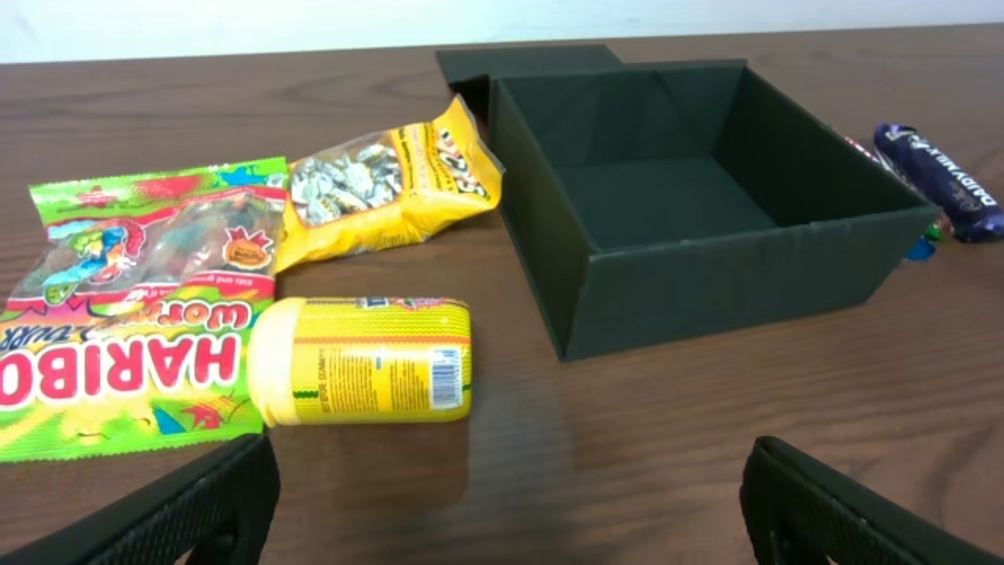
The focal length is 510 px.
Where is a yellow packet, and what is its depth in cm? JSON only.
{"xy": [410, 179], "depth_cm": 32.3}
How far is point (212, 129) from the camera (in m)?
0.42
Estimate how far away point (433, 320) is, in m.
0.22
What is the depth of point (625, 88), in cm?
36.8
